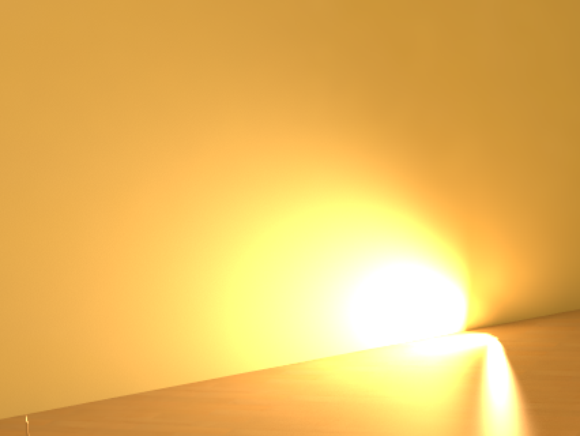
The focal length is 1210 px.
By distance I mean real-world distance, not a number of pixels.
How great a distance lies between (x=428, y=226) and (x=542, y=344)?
701mm

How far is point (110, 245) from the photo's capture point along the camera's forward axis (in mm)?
4730

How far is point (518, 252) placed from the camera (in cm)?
517

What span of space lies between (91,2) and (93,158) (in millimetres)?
576

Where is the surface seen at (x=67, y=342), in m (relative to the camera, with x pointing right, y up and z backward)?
(-0.86, -0.48, -4.72)

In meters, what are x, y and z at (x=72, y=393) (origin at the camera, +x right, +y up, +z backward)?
(-0.84, -0.68, -4.74)

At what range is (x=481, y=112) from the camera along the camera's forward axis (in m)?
5.07

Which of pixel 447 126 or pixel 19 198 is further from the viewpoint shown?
pixel 447 126

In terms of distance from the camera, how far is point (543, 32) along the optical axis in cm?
511

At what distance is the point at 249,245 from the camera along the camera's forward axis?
192 inches

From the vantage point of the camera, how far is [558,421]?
377cm

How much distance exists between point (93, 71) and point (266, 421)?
58.4 inches

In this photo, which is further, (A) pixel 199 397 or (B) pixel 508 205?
(B) pixel 508 205

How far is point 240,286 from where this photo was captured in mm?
4875

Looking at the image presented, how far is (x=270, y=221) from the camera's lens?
4882 mm

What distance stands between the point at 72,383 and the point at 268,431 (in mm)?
1014

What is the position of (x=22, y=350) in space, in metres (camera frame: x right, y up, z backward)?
(-1.02, -0.51, -4.68)

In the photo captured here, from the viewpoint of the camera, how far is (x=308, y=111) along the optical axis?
4.88 metres

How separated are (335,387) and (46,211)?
1.27 meters

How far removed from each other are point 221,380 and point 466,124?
1.47 metres

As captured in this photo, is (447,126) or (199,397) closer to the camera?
(199,397)
